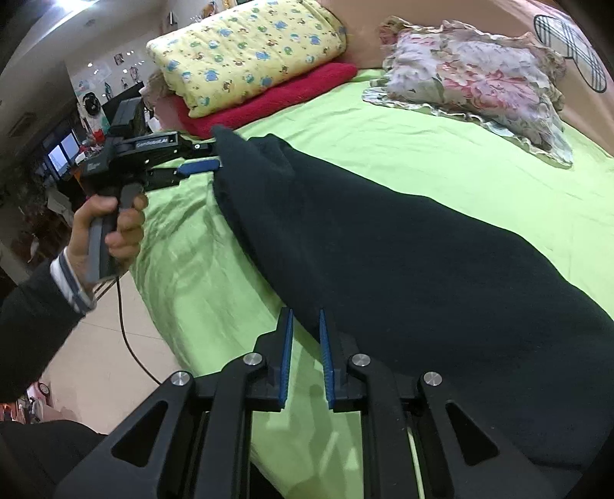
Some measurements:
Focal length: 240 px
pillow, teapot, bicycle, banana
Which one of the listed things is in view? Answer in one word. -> Pillow
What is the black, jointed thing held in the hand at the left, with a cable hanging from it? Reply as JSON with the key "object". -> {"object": "hand-held gripper"}
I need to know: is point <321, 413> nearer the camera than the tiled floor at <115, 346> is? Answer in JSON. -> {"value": true}
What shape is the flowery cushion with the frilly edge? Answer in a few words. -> Roughly rectangular
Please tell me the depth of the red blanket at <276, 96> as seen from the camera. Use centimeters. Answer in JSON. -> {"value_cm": 45.4}
